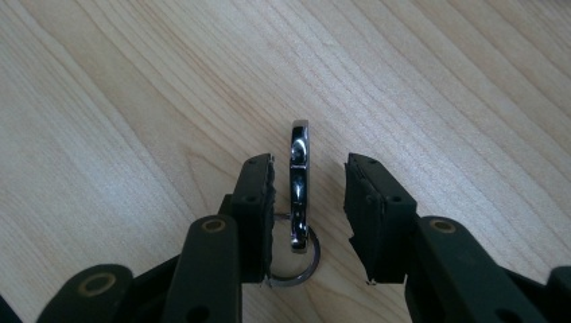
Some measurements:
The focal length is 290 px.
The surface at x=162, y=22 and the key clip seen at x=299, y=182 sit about 9 cm from each other.
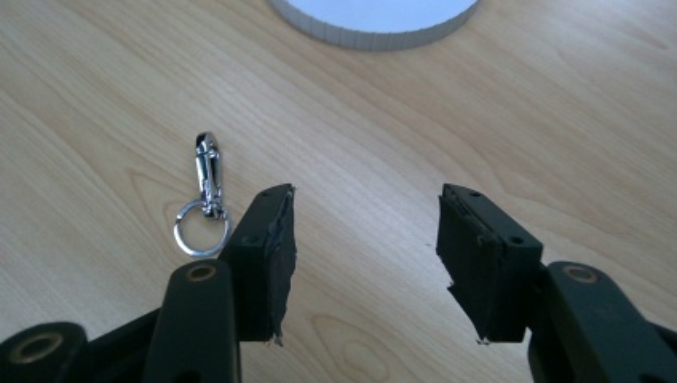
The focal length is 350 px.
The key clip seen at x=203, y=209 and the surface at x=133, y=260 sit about 5 cm from each other.
